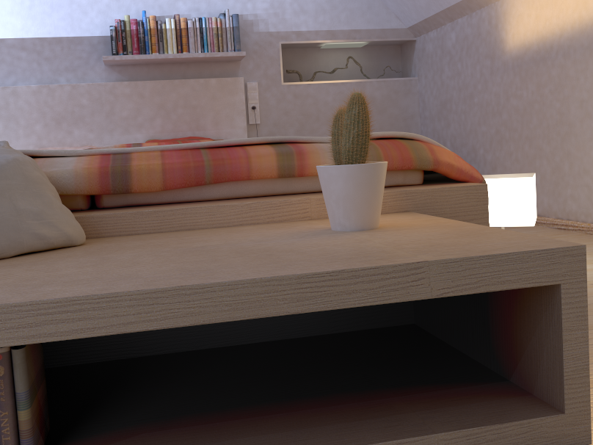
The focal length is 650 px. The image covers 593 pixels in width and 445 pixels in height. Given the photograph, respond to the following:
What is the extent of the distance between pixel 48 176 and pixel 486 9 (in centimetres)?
307

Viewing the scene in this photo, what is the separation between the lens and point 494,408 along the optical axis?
3.35 feet

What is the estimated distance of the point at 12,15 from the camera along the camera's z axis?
4.09 metres

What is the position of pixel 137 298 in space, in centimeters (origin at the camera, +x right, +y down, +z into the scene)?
(-20, 10, 83)

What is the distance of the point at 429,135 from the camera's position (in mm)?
4668

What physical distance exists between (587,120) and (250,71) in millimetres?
2278

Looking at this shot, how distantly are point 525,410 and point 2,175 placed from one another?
3.37 ft

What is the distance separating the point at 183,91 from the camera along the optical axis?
4289 millimetres

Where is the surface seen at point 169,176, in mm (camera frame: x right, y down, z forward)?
(-300, -109, 1529)

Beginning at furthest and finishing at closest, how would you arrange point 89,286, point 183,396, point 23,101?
1. point 23,101
2. point 183,396
3. point 89,286

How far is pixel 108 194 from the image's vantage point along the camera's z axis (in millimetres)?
1549

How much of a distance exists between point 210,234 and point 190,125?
121 inches

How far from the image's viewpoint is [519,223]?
2.25 meters

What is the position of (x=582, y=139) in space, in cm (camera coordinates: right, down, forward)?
(134, -39, 308)

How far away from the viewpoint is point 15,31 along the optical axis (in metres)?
4.11

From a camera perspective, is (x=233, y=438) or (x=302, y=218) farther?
(x=302, y=218)

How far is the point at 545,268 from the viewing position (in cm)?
96

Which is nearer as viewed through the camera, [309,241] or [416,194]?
[309,241]

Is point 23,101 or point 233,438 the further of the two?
point 23,101

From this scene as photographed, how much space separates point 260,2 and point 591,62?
231cm

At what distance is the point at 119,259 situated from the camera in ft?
3.59

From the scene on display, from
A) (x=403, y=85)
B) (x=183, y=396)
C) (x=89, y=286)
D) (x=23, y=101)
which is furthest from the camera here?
(x=403, y=85)

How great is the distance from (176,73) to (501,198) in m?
2.75
